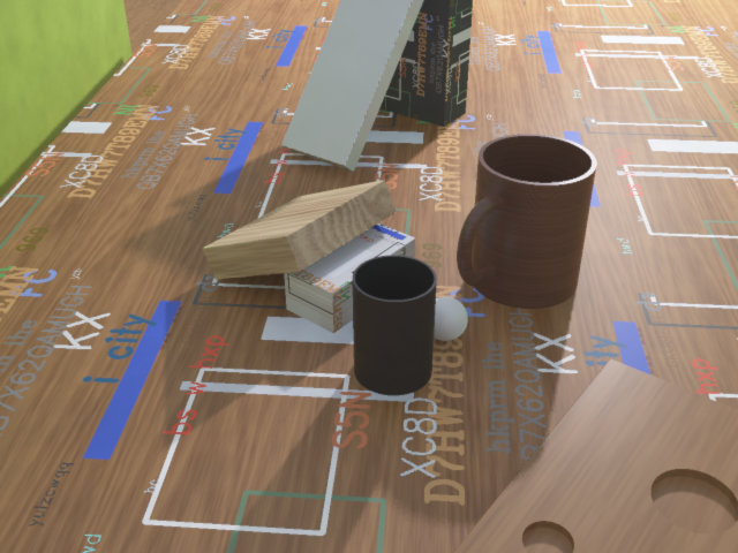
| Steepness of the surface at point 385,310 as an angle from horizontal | 90 degrees |
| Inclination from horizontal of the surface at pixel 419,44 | 90 degrees |
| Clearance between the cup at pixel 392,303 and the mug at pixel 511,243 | 1.7 in |
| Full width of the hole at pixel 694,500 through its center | 1.7 in |
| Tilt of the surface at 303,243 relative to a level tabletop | 64 degrees |
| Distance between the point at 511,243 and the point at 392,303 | 5.0 in |
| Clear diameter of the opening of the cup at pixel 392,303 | 1.9 in |
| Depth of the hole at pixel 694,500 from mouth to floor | 0.2 in |
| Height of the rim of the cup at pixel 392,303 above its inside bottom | 2.6 in |
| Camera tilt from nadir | 56 degrees |
